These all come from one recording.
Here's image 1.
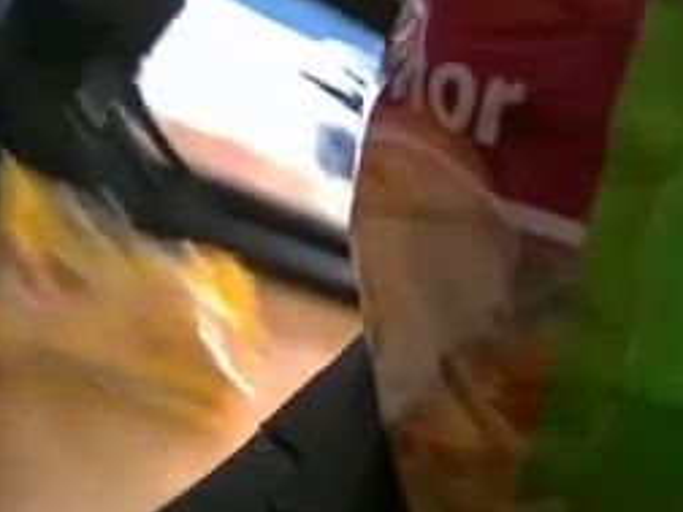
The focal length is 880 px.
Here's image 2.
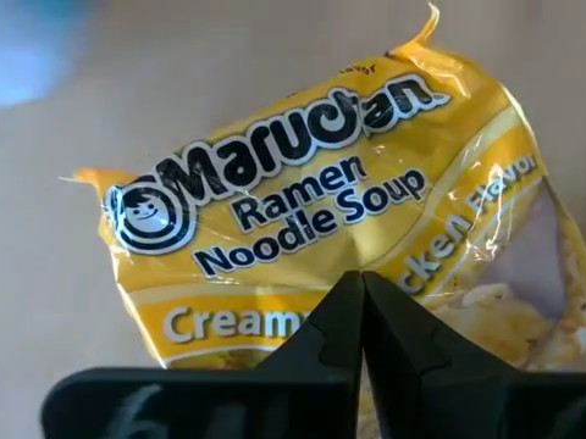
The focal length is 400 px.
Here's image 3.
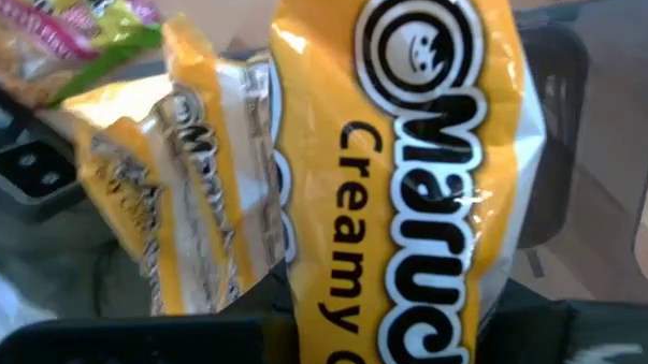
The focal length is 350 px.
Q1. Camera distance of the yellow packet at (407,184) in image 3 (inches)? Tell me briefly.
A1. Somewhere near 2.0 inches.

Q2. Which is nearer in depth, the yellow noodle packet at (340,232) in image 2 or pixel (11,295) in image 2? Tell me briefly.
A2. The yellow noodle packet at (340,232) in image 2.

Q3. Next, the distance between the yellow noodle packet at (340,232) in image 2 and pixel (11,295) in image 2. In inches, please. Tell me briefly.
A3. ~4.8 inches

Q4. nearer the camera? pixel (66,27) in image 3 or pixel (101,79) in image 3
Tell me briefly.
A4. Pixel (66,27) in image 3.

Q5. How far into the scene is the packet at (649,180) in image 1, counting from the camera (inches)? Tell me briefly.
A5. Roughly 2.3 inches.

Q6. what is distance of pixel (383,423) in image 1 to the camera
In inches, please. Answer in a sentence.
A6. It's 3.0 inches away.

